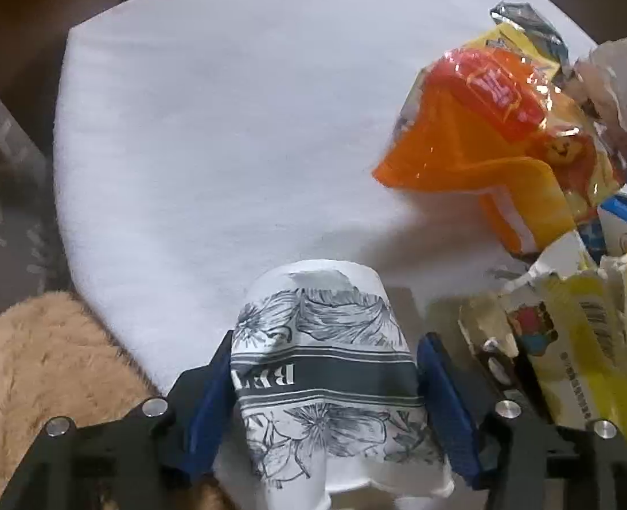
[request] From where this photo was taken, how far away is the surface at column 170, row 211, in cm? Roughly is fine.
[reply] 14 cm.
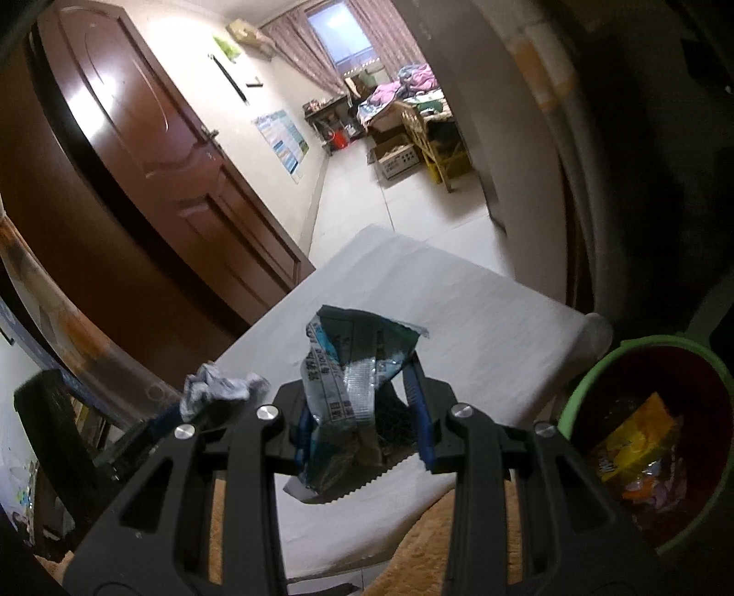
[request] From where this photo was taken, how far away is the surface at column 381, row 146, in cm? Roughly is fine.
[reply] 191 cm.
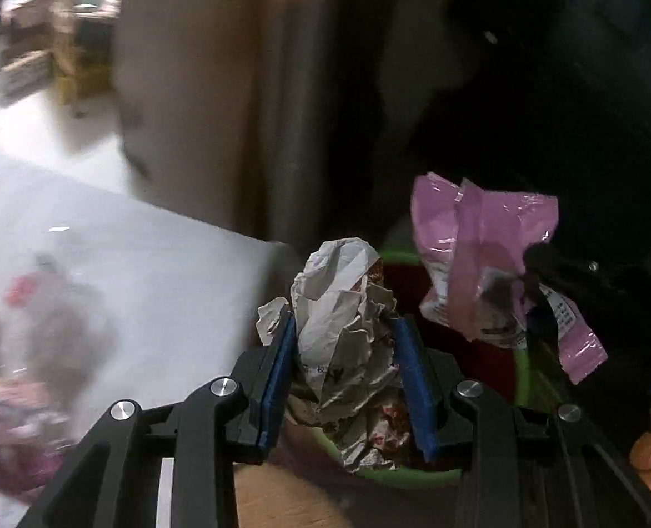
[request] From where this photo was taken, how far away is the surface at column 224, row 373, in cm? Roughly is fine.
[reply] 26 cm.
